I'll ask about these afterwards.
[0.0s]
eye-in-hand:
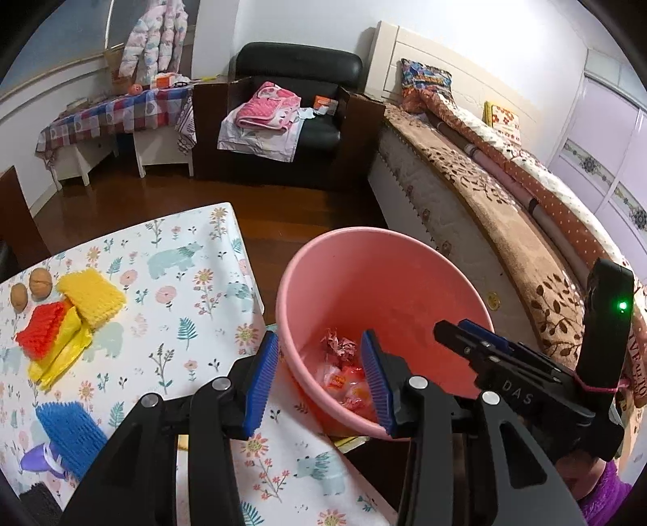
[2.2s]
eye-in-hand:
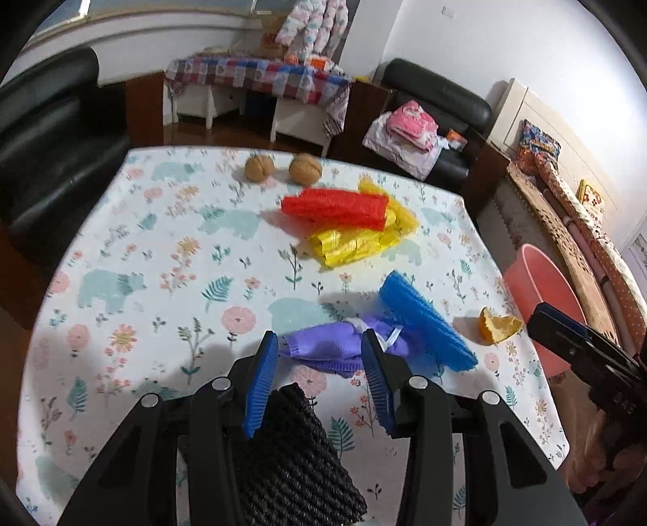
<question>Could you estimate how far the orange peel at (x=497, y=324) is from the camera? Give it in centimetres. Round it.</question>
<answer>Roughly 21 cm.</answer>
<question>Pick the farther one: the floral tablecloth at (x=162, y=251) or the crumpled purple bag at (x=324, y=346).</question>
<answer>Looks like the floral tablecloth.</answer>
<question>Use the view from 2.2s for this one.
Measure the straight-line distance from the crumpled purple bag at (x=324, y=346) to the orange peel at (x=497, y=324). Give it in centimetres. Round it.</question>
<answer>Roughly 19 cm.</answer>
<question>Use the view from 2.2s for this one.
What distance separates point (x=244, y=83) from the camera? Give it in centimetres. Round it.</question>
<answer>It's roughly 110 cm from the lens.</answer>
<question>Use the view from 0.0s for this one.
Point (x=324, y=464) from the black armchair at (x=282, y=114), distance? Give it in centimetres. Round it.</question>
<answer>Straight line: 118 cm.</answer>
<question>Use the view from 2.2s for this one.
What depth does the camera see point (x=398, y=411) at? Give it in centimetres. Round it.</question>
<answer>It's about 7 cm away.</answer>
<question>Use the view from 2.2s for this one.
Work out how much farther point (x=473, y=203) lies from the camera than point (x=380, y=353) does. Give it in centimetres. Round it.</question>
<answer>My estimate is 106 cm.</answer>
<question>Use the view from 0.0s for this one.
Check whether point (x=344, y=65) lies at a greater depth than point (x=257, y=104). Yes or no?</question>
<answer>Yes.</answer>
